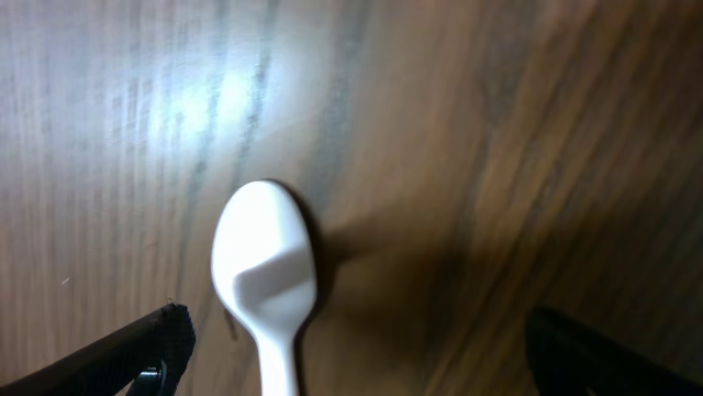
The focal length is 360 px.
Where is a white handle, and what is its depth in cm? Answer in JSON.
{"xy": [277, 359], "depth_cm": 12.6}
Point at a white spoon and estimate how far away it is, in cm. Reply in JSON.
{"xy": [265, 282], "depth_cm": 11.4}
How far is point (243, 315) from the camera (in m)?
0.119
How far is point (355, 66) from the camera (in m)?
0.096
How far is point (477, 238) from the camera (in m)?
0.106
